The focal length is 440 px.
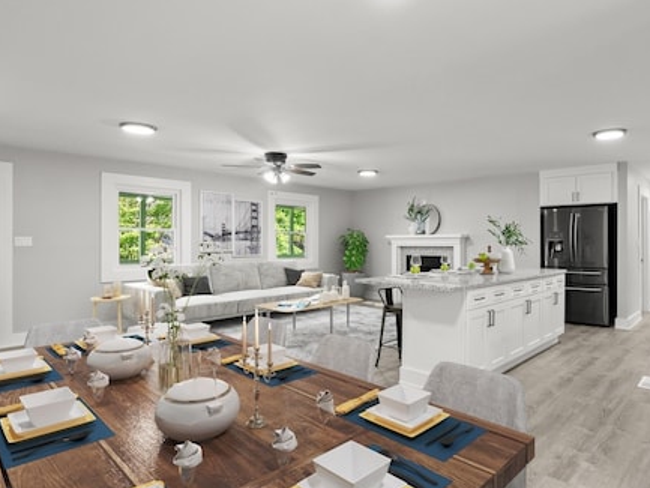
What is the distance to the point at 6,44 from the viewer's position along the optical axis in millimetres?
2681

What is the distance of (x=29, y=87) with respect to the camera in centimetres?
343

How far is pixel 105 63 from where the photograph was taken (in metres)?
2.90

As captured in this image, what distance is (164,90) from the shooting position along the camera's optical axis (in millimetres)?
3367

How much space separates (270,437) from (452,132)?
374 cm

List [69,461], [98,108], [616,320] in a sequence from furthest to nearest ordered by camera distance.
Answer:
[616,320], [98,108], [69,461]

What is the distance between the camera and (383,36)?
2.33m

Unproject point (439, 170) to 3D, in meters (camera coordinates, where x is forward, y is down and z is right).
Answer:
(6.69, -1.16, 1.82)

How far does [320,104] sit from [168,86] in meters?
1.11

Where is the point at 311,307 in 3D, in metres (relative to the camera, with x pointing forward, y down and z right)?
(5.62, 0.79, -0.14)

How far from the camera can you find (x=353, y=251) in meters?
9.02

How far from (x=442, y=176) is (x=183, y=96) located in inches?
195

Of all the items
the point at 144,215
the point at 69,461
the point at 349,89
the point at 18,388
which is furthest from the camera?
the point at 144,215

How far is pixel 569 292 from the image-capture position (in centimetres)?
607

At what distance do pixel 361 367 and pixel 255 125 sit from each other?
289cm

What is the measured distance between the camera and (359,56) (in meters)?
2.61

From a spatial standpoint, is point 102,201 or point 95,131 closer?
point 95,131

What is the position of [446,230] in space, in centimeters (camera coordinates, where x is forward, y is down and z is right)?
(804, -26, 232)

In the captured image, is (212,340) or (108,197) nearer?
(212,340)

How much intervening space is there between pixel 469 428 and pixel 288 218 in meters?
7.53

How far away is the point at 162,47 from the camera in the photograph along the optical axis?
2619 mm

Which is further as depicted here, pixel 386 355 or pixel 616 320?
pixel 616 320

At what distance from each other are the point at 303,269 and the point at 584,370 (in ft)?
18.3
